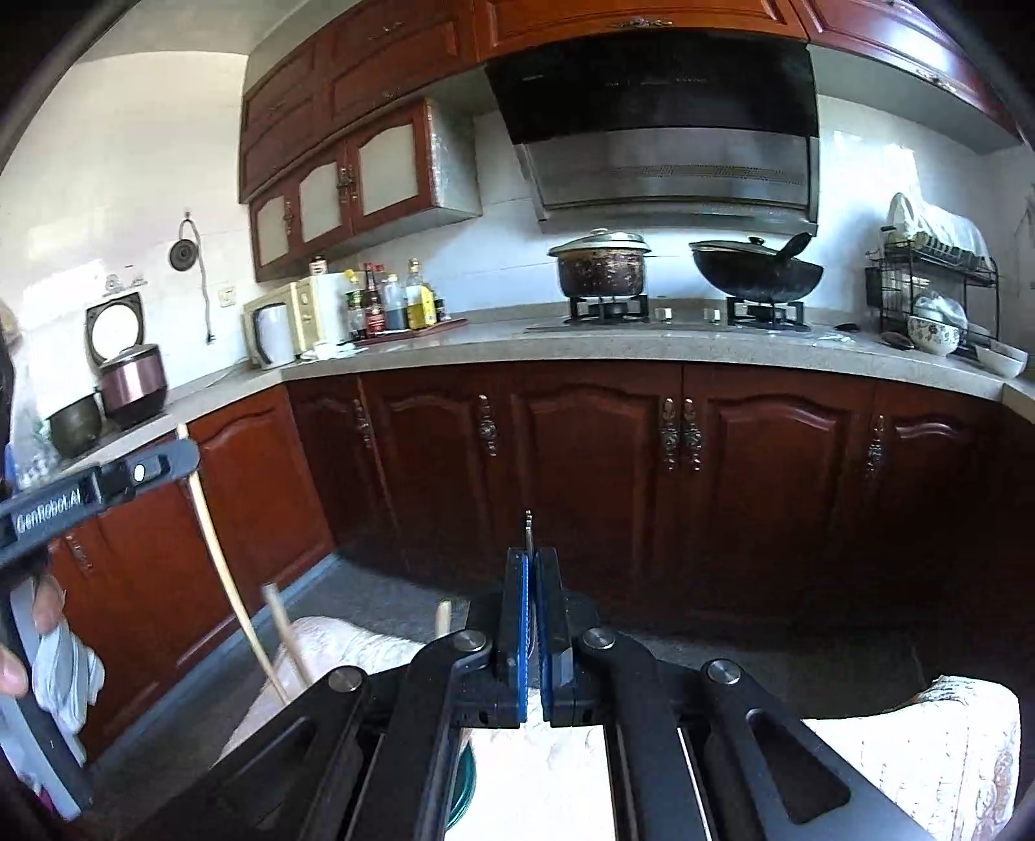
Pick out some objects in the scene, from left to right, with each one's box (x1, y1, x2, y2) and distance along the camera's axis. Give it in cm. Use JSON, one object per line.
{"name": "beige microwave oven", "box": [242, 272, 351, 365], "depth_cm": 122.2}
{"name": "wooden stick", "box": [262, 584, 314, 688], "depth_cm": 20.4}
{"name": "glass sauce bottle", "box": [365, 263, 386, 338], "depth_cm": 124.7}
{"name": "dark metal pot", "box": [548, 229, 651, 298], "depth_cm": 81.4}
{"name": "gas stove", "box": [565, 294, 650, 325], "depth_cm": 95.1}
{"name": "dark metal pot", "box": [690, 232, 823, 303], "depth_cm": 67.7}
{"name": "gas stove", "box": [726, 297, 811, 333], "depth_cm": 78.4}

